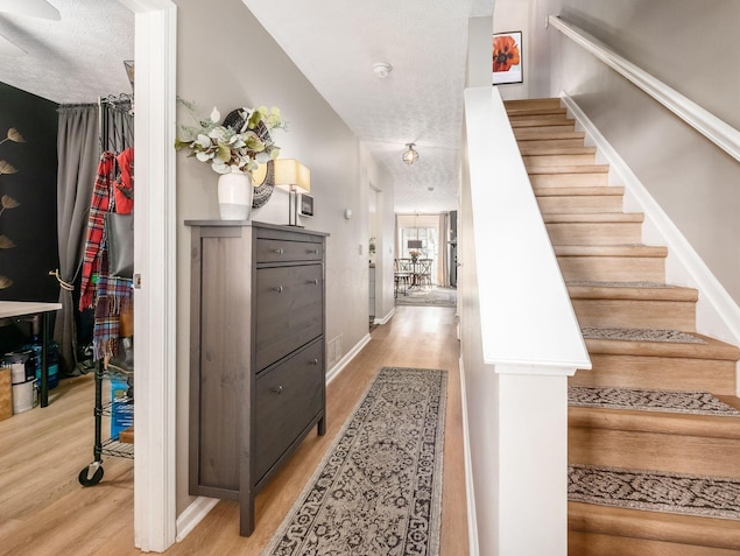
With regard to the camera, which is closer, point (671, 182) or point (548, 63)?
point (671, 182)

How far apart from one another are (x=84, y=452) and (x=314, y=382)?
1.32 meters

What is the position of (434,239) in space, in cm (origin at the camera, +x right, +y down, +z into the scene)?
(245, -148, 1384)

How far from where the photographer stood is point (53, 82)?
282 cm

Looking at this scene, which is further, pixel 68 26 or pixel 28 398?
pixel 28 398

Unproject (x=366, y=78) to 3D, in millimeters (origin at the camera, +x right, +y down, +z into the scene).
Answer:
(-29, -1594, 2880)

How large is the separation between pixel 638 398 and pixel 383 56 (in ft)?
8.25

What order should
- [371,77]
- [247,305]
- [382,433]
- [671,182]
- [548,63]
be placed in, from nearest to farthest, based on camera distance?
[247,305]
[671,182]
[382,433]
[371,77]
[548,63]

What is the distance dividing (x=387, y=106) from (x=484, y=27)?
4.61ft

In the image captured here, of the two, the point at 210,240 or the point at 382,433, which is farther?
the point at 382,433

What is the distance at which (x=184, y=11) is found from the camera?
1.52 meters

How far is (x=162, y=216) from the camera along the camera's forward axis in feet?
4.54

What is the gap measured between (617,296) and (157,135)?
2.03 meters

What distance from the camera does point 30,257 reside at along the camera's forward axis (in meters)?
3.15

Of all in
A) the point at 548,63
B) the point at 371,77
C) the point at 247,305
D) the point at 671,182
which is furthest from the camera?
the point at 548,63

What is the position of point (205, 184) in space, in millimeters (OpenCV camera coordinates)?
(-752, -427, 1647)

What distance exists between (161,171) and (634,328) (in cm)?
208

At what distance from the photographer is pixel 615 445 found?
3.76 ft

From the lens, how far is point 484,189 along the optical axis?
1.09 m

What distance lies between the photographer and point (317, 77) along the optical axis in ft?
9.35

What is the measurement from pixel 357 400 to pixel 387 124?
2.84m

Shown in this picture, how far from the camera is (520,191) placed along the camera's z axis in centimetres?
105

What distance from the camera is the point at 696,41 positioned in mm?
1555
